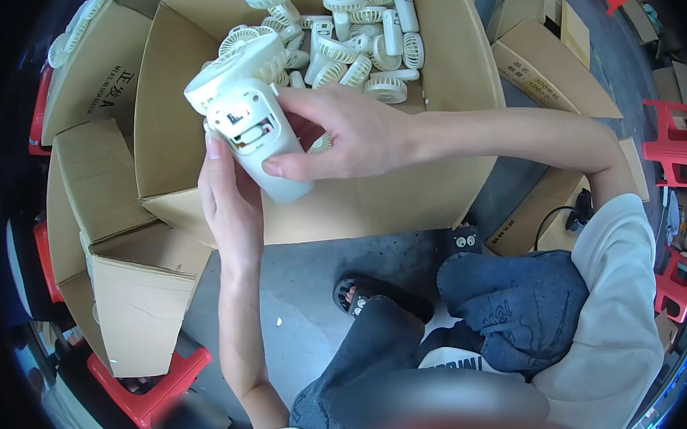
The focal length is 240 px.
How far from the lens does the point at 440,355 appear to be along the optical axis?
253 mm

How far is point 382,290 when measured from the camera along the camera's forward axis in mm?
587

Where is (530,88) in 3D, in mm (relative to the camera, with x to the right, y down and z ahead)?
(482, -335, 419)

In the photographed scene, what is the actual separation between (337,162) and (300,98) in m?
0.051

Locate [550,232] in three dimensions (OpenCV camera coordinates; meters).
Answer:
(0.421, 0.037, 0.354)

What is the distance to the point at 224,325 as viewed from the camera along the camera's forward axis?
0.217 meters

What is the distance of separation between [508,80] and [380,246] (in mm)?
574

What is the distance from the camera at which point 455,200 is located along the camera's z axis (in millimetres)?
314

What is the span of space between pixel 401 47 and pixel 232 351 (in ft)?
2.003

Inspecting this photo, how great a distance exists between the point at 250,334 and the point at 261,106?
23.6 cm

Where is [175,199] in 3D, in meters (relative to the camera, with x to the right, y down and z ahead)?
(-0.258, -0.023, 0.302)

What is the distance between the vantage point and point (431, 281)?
56.2cm

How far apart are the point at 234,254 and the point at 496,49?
63.8 cm

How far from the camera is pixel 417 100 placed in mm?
480

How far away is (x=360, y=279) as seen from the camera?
1.935ft

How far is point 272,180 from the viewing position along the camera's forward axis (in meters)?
0.181

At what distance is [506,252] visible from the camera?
44.6cm
